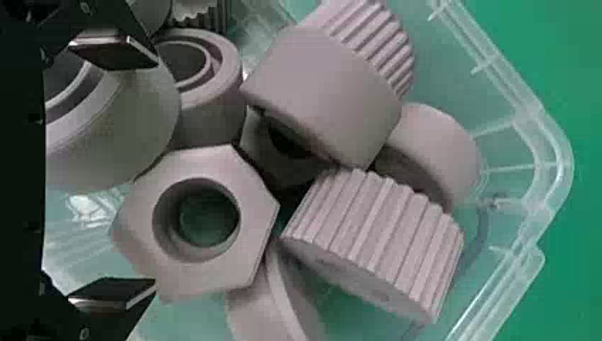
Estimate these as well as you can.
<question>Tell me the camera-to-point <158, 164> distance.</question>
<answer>197 mm</answer>
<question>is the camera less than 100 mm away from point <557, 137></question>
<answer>no</answer>
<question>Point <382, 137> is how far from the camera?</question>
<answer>187 mm</answer>
